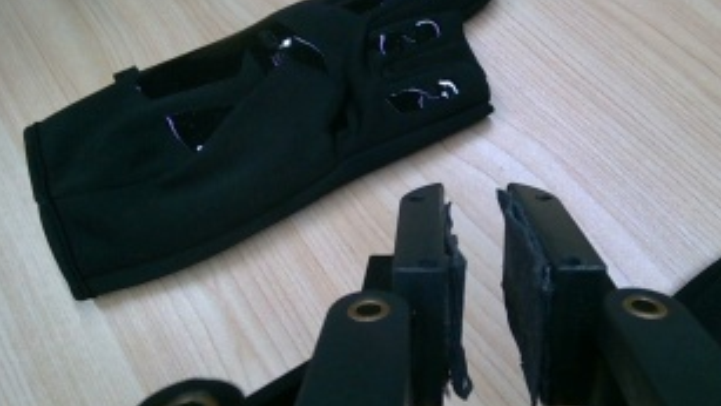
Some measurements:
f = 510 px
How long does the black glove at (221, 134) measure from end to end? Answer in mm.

184 mm end to end.

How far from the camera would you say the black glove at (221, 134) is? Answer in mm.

That's 207 mm.

